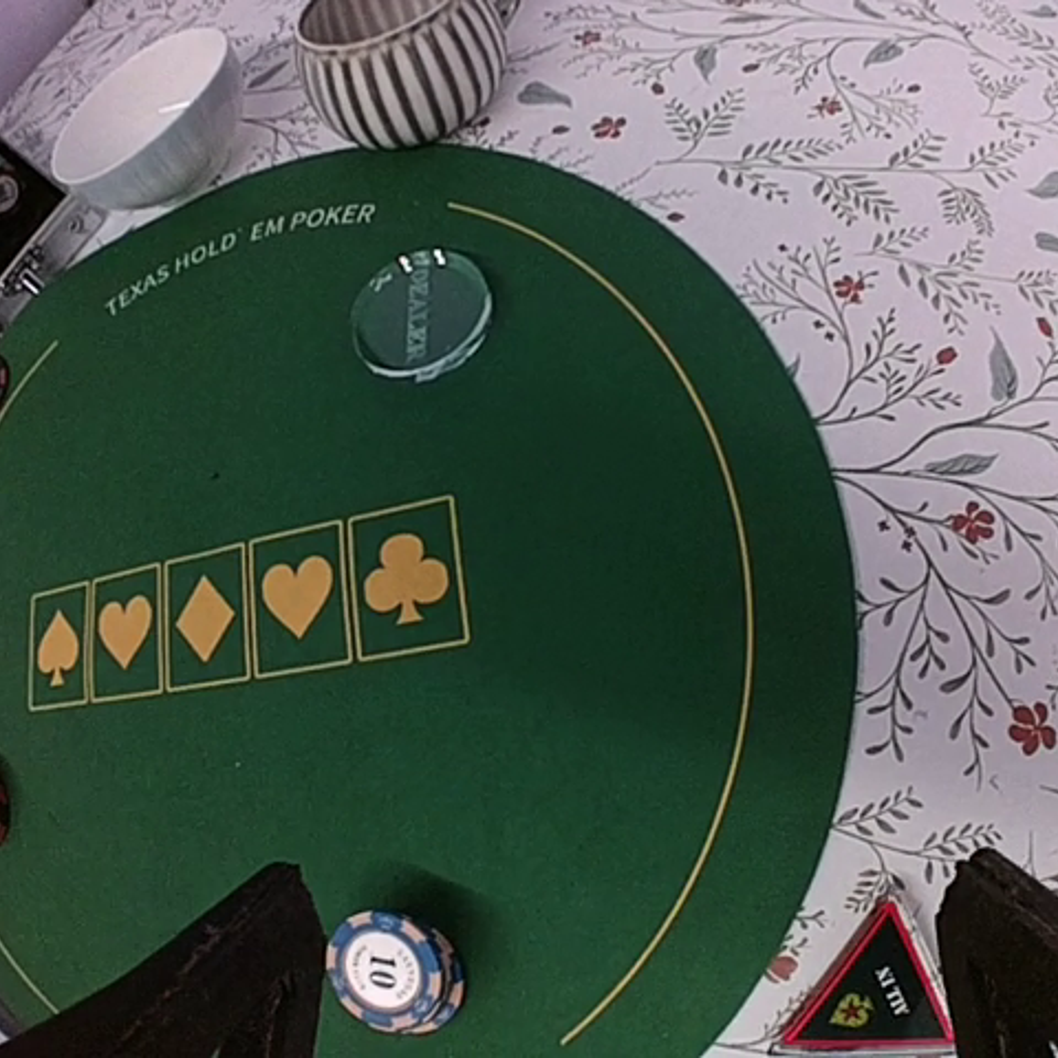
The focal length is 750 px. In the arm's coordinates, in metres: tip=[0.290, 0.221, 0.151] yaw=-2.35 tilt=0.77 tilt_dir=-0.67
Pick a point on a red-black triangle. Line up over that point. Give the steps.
Red-black triangle: at (873, 1003)
Going straight down, the gripper lands at: (677, 830)
Gap right in the picture ≈ 0.063 m
Gap up in the picture ≈ -0.063 m
Picture right, in the arm's axes = (cos(yaw), sin(yaw)) = (cos(-2.35), sin(-2.35)) = (-0.703, -0.711)
Picture up, in the arm's axes = (-sin(yaw), cos(yaw)) = (0.711, -0.703)
Move = gap right × picture right + gap up × picture up = 0.063 × (-0.703, -0.711) + (-0.063) × (0.711, -0.703) = (-0.089, -0.001) m
Target = tip + move = (0.290, 0.221) + (-0.089, -0.001) = (0.201, 0.220) m
Distance to move = √((-0.089)² + (-0.001)²) = 0.089 m
Lined up before moving (within 0.02 m)? 0.089 ≥ 0.02, so no
